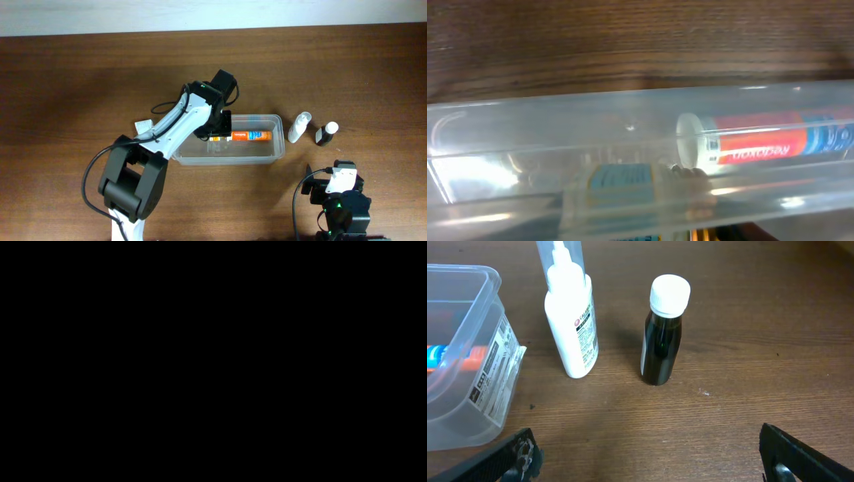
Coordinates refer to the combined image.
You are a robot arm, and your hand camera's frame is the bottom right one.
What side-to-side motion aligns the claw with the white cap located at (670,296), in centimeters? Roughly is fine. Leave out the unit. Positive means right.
2
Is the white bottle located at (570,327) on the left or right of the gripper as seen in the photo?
left
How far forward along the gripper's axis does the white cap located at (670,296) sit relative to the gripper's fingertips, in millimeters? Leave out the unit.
95
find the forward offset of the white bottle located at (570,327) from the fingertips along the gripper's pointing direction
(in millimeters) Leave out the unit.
101
